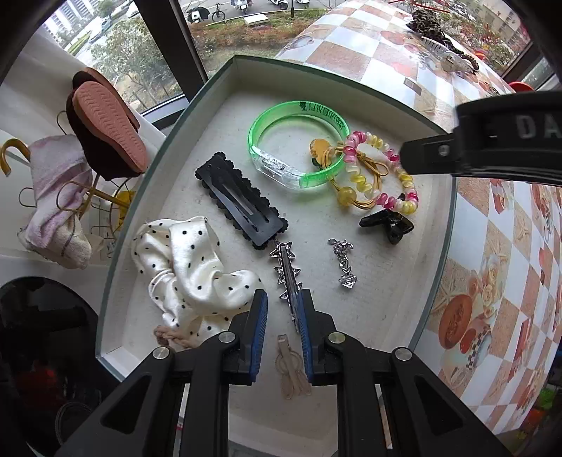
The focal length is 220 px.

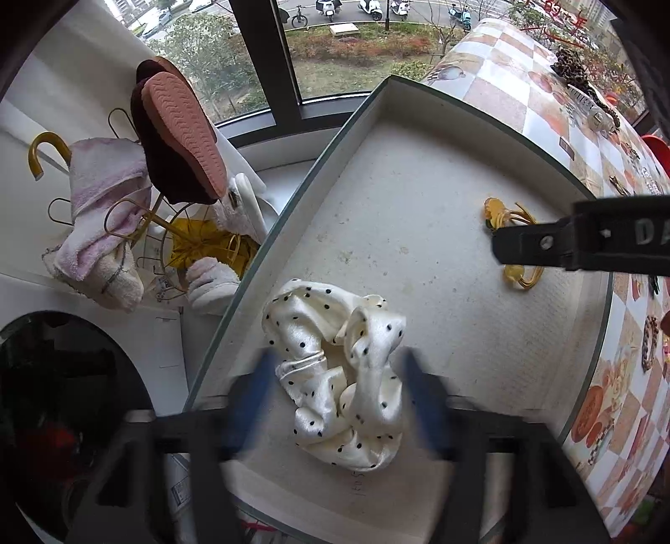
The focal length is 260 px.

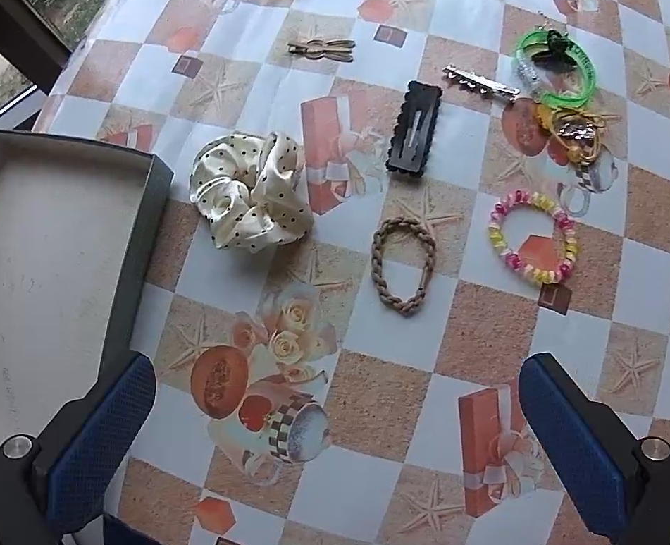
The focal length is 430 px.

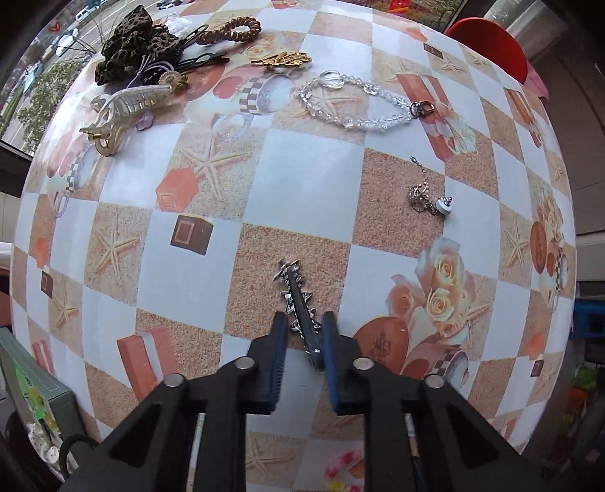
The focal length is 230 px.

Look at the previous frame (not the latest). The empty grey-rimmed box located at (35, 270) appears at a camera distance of 0.307m.
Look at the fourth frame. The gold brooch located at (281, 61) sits 0.135m from the camera.
